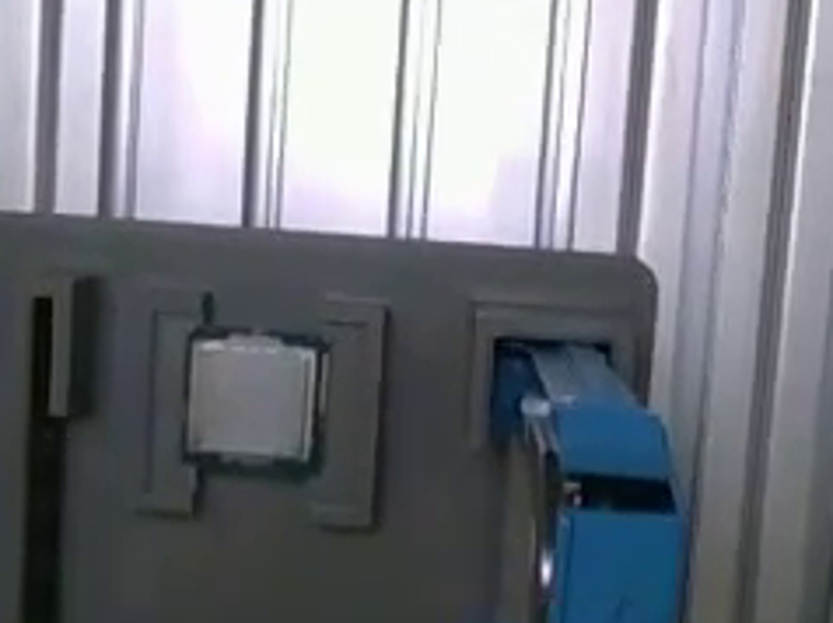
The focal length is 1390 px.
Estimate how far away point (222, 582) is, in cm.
37.2
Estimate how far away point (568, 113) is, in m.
0.36
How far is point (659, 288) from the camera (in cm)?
36.8
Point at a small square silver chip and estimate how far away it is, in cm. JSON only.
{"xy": [253, 400], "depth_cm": 35.6}
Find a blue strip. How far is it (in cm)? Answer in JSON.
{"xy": [600, 530], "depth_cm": 21.5}
